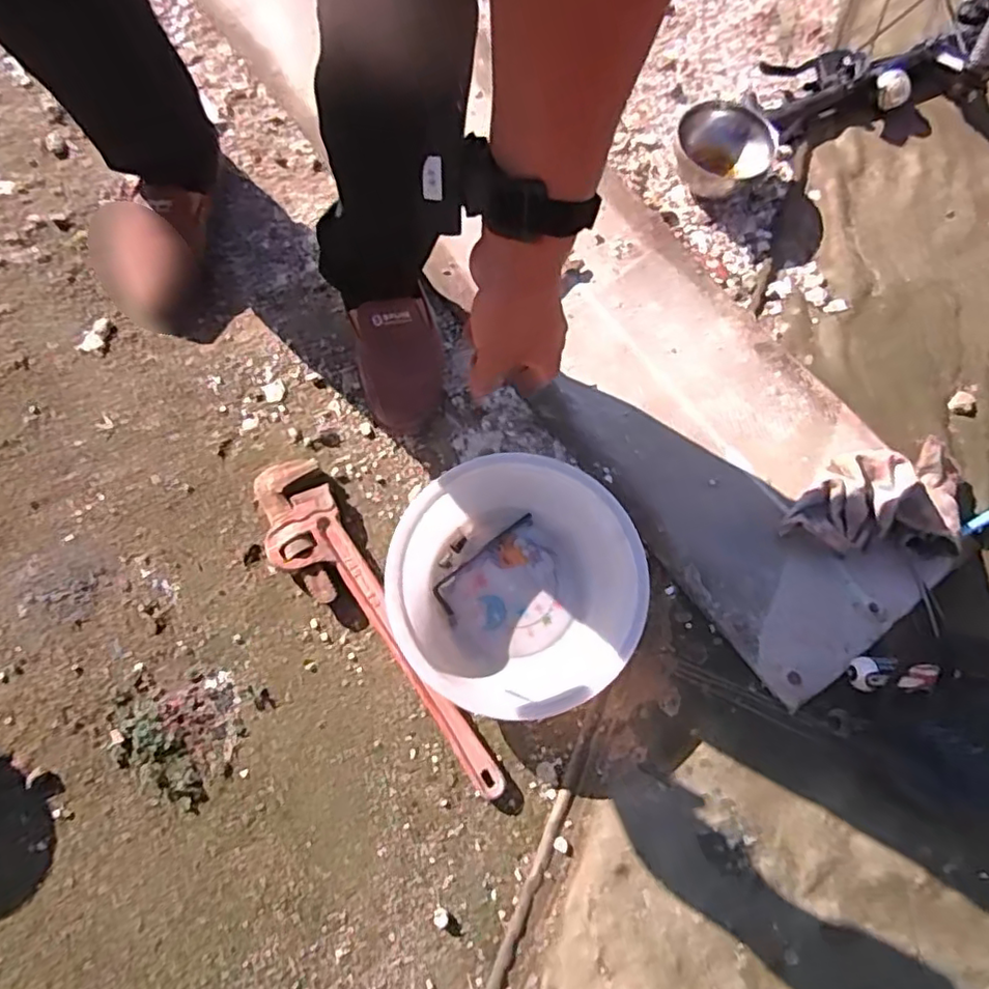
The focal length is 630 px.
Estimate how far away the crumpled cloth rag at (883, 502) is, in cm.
68.4
